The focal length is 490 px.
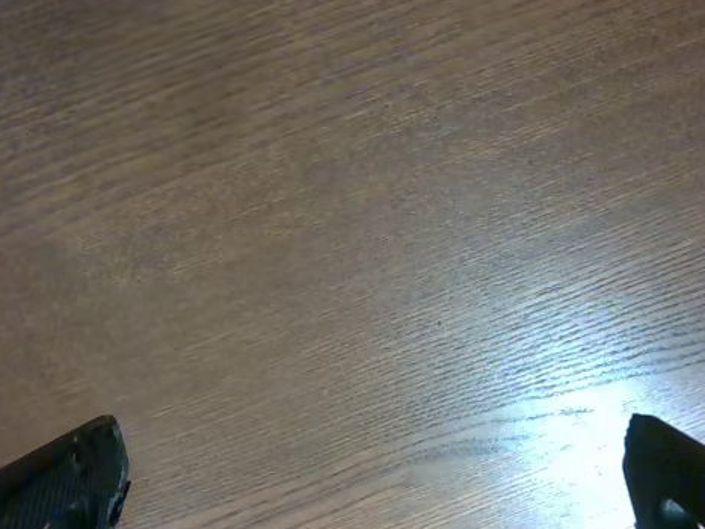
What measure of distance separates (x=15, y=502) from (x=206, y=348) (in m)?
0.145

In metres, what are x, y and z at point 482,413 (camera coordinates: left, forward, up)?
(-0.062, 0.231, -0.071)

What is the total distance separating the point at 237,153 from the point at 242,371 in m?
0.093

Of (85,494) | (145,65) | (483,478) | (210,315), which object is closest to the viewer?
(85,494)

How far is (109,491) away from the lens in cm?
9.0

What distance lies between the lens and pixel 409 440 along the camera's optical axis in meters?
0.230

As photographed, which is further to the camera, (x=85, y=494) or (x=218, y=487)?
(x=218, y=487)

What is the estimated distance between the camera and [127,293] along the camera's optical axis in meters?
0.203

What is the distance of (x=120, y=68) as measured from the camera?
0.184 metres

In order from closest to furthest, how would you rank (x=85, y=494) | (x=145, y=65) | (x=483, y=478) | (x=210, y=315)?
1. (x=85, y=494)
2. (x=145, y=65)
3. (x=210, y=315)
4. (x=483, y=478)

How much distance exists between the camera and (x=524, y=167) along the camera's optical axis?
20.6 centimetres

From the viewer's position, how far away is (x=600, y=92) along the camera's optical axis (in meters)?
0.202

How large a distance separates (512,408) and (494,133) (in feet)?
0.419

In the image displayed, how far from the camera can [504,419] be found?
0.762 feet

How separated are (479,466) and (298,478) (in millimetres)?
88

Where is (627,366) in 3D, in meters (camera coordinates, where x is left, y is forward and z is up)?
(-0.133, 0.232, -0.049)

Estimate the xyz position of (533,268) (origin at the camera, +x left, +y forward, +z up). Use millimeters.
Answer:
(-81, 216, -2)

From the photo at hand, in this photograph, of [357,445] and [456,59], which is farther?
[357,445]

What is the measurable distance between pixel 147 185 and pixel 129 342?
0.067 m

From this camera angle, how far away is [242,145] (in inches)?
7.64

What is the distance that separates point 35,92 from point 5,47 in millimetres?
18

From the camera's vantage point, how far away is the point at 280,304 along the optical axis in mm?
210
